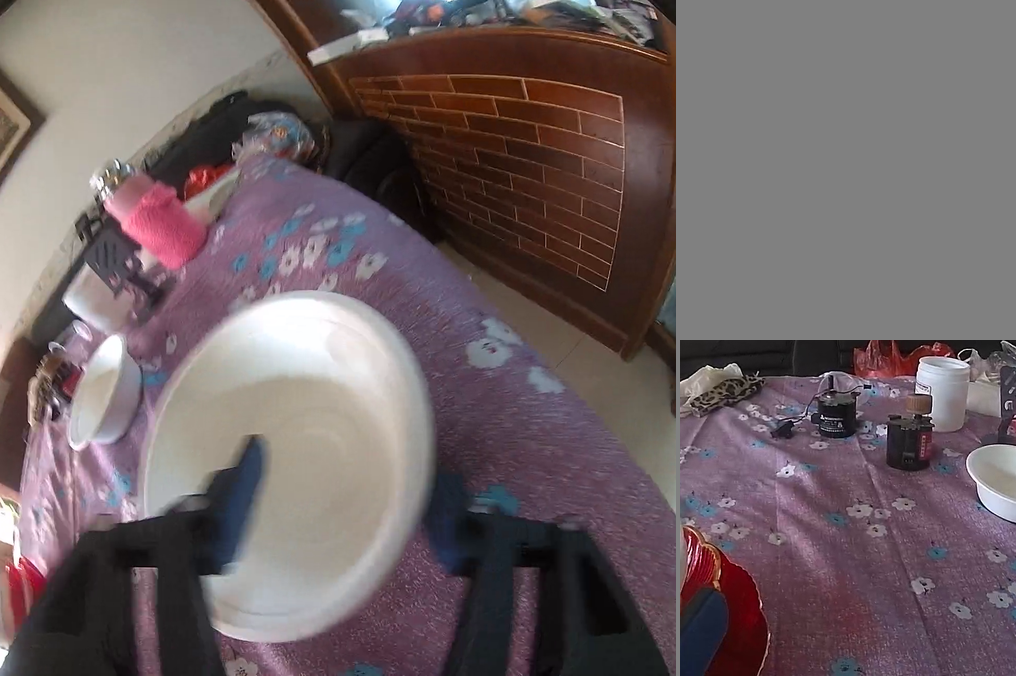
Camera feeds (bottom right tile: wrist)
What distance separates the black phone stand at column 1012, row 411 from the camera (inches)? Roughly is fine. approx. 19 in
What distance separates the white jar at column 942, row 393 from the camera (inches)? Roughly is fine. approx. 20 in
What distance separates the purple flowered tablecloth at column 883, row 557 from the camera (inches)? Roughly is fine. approx. 13 in
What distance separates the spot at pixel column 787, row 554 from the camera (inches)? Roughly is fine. approx. 13 in
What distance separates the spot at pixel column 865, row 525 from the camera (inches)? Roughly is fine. approx. 14 in
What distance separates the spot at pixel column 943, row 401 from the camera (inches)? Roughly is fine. approx. 20 in
